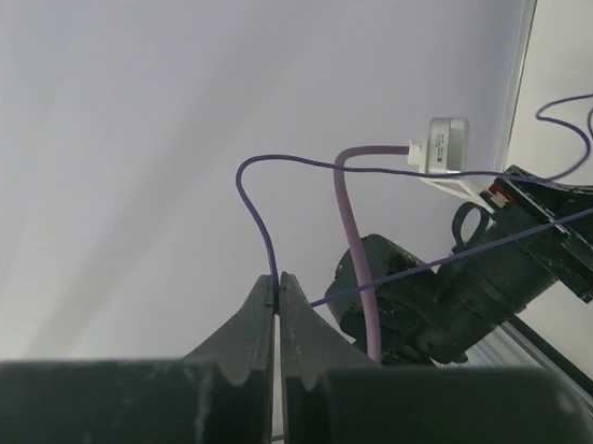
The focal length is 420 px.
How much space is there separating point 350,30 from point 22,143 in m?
0.411

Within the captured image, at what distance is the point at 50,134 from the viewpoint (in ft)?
1.562

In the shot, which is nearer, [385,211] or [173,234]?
[173,234]

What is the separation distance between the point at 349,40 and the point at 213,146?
213mm

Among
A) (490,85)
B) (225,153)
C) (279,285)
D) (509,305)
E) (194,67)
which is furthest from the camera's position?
(490,85)

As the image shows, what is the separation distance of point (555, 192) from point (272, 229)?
15.27 inches

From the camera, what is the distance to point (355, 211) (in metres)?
0.628

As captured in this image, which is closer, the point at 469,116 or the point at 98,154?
the point at 98,154

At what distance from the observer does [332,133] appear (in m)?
0.568

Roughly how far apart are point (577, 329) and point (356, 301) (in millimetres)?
351

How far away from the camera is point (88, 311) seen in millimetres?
584

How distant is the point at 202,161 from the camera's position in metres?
0.537

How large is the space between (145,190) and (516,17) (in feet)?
1.748

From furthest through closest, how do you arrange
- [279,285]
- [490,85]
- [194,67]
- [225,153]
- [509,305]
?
[490,85] → [225,153] → [194,67] → [509,305] → [279,285]

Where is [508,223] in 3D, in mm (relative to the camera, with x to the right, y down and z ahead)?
(143, 1, 287)

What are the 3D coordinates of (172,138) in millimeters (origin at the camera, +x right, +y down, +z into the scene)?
(-153, -104, 515)

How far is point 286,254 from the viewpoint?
0.630 m

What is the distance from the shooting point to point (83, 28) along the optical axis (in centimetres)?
44.3

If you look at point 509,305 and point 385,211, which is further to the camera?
point 385,211

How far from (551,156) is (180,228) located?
467mm

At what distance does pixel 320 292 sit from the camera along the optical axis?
675 mm

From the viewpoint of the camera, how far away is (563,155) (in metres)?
0.480

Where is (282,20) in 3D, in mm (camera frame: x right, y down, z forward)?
(-17, -235, 493)
